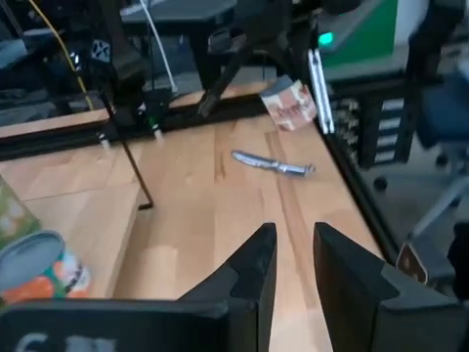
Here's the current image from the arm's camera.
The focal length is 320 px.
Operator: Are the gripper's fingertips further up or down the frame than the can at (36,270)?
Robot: In the frame, the gripper's fingertips appear further up.
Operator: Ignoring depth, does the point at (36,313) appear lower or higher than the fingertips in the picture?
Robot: In the picture, the point at (36,313) appears lower than the fingertips.
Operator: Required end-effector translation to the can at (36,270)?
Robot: I'd say 0.207 m to the left, 0.111 m down and 0.130 m forward.
